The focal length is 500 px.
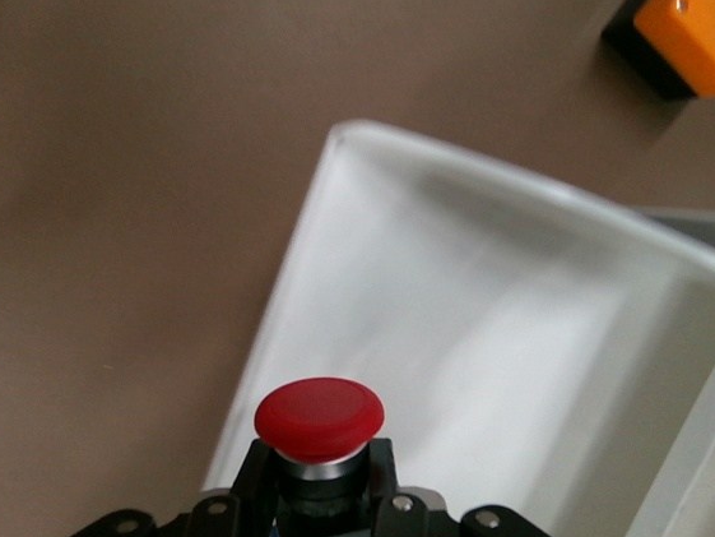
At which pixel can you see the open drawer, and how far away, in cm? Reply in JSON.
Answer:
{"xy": [491, 347], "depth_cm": 22.9}

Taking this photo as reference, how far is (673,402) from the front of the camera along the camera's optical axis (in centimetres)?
19.9

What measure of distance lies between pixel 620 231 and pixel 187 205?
263 mm

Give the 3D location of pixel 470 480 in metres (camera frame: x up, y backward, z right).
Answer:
(-0.105, -0.242, 0.056)

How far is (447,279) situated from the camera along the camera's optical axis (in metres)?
0.218

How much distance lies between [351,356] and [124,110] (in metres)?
0.223

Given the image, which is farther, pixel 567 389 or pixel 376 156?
pixel 567 389

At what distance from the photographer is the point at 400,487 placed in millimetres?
129

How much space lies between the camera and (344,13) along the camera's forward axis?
0.322 metres

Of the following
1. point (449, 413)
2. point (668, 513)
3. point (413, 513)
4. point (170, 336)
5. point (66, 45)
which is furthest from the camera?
point (170, 336)

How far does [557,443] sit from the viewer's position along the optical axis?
239 millimetres

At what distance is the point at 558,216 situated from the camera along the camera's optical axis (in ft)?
0.603

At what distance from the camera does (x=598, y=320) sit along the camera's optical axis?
228 mm

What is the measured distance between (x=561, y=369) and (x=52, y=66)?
337 mm

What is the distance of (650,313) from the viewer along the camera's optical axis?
0.214 metres

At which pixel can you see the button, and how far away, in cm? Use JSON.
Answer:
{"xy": [321, 419], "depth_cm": 13.9}

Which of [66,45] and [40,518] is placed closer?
[66,45]

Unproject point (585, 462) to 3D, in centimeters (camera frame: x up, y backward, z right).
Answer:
(-9.1, -22.9, 10.7)

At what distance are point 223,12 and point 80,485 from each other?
1.139 ft
